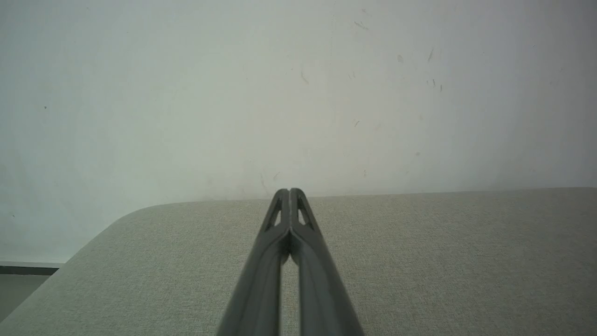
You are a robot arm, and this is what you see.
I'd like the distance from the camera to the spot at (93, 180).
60.7 centimeters
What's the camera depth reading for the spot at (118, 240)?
38.5 centimeters
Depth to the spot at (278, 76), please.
49.4 centimeters
